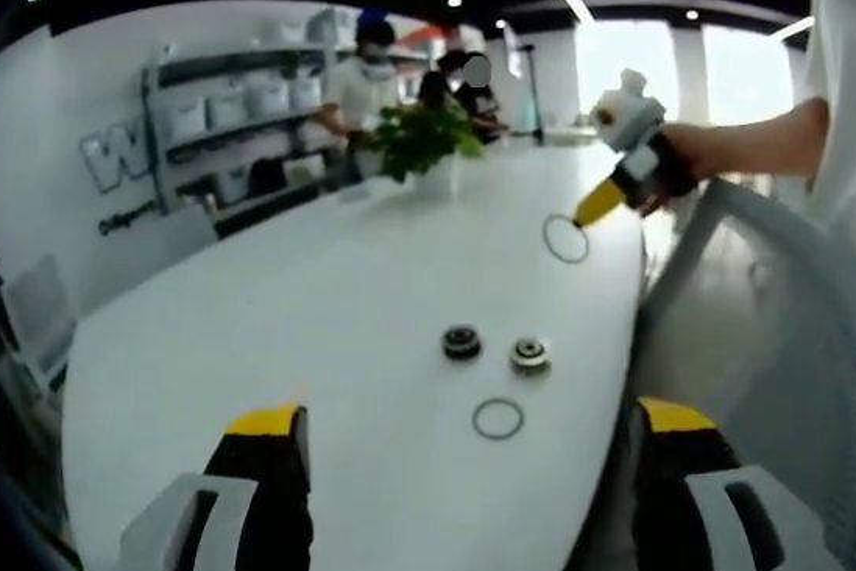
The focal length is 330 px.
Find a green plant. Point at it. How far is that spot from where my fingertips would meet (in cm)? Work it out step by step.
Where the fingertips would meet: pixel (471, 407), depth ≈ 11.6 cm
Green plant: pixel (415, 134), depth ≈ 89.0 cm
Ahead = object depth − fingertip depth = 89.0 − 11.6 = 77.4 cm
Right of the fingertips ≈ -13.6 cm
Down from the fingertips ≈ -39.2 cm
Straight-line distance = √(ahead² + right² + down²) = √(77.4² + (-13.6)² + (-39.2)²) = 87.8 cm
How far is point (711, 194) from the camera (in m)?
0.298
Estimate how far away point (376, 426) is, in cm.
26.4
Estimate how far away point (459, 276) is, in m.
0.518
